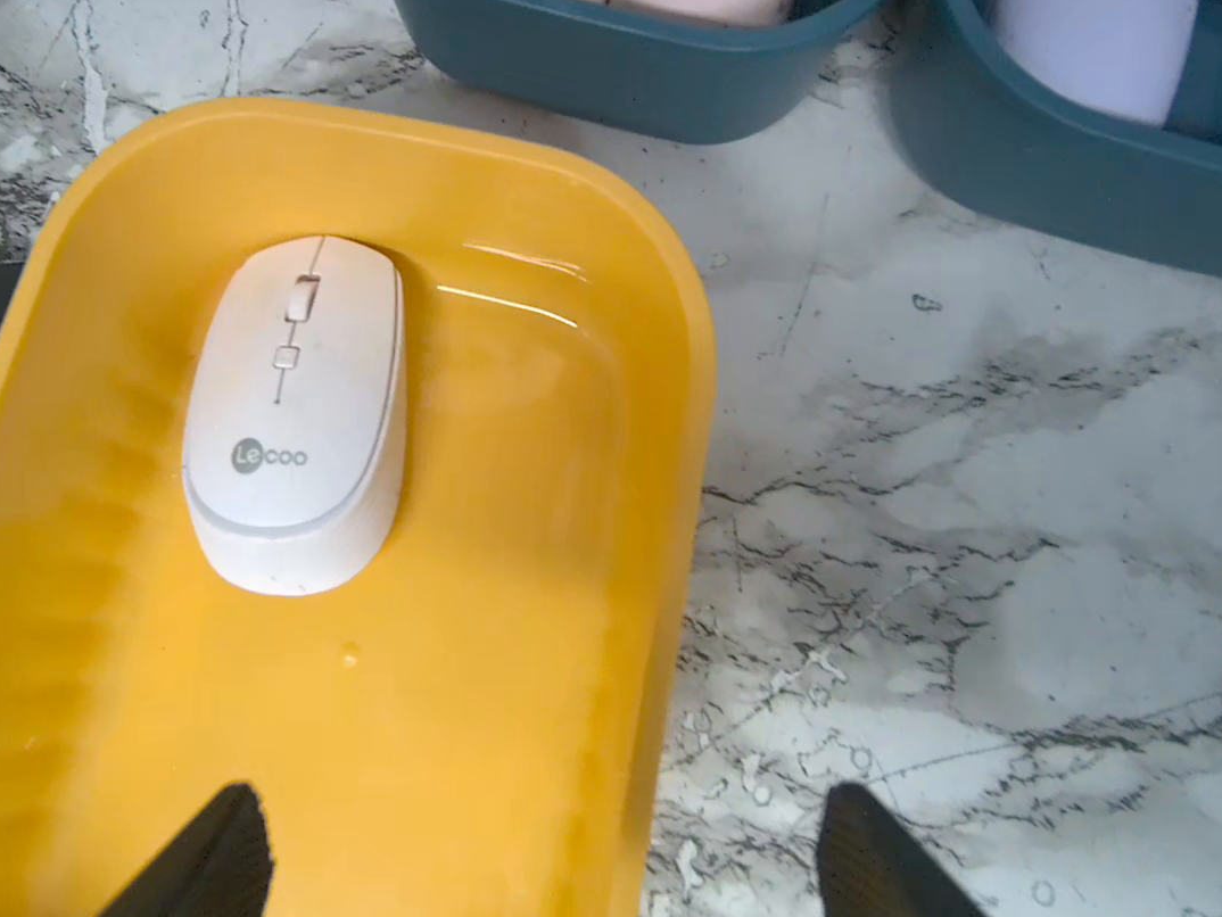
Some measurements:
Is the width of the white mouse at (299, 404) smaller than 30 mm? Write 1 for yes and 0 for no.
0
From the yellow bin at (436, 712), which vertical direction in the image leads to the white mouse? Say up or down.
up
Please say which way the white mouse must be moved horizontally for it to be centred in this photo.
right
